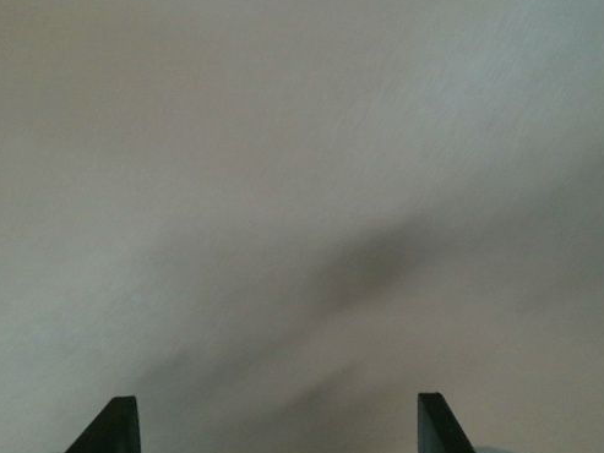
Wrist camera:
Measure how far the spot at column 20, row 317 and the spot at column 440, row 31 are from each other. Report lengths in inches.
around 10.1 in
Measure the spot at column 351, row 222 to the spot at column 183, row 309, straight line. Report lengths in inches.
around 3.8 in
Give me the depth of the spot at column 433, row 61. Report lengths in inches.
around 8.6 in
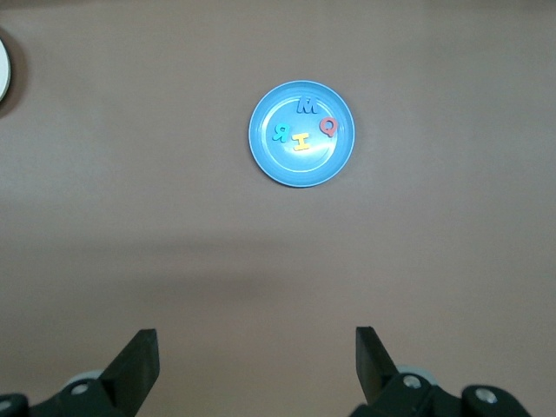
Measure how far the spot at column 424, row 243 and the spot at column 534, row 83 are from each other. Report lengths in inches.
around 14.5 in
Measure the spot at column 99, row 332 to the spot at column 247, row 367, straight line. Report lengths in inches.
around 12.1 in
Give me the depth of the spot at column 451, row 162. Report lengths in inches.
around 25.4 in
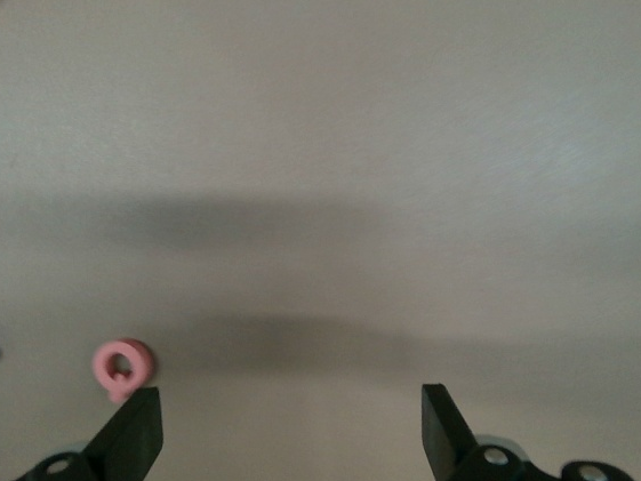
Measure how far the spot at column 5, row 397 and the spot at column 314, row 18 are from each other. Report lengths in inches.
around 11.9 in
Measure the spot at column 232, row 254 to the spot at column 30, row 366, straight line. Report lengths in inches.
around 6.0 in
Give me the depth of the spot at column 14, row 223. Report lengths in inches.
around 10.6 in
